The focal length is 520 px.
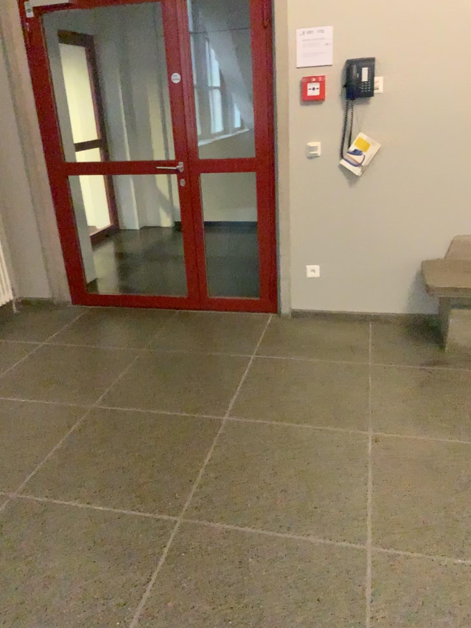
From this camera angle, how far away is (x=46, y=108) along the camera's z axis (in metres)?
3.66

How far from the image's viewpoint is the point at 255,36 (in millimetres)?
3178

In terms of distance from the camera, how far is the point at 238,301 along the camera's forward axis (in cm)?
390

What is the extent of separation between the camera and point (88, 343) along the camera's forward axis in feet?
11.5

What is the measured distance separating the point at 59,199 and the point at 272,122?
1.68m

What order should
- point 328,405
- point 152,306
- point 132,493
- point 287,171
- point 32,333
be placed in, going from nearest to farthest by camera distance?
1. point 132,493
2. point 328,405
3. point 287,171
4. point 32,333
5. point 152,306

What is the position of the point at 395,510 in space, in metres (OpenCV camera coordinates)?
(0.60, 0.76, 1.95)

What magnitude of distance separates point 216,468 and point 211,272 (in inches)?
81.2

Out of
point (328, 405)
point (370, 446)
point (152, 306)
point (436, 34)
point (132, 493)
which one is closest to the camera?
point (132, 493)

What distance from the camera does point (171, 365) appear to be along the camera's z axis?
313cm

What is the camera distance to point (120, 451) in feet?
7.77

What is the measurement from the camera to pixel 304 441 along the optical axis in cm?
238

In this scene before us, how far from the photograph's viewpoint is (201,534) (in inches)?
74.1

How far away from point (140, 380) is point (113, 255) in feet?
7.32

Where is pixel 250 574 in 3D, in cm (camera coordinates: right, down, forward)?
(5, 88, 172)

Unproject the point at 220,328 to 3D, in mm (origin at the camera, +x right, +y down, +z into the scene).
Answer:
(-94, 149, 3613)

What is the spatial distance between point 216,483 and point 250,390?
75 centimetres

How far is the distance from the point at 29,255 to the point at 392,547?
3.38 m

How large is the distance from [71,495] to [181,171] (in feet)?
7.37

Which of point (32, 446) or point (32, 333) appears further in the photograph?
point (32, 333)

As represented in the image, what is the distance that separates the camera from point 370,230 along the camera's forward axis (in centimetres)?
338

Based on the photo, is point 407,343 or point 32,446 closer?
point 32,446

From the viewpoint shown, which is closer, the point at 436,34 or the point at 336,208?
the point at 436,34
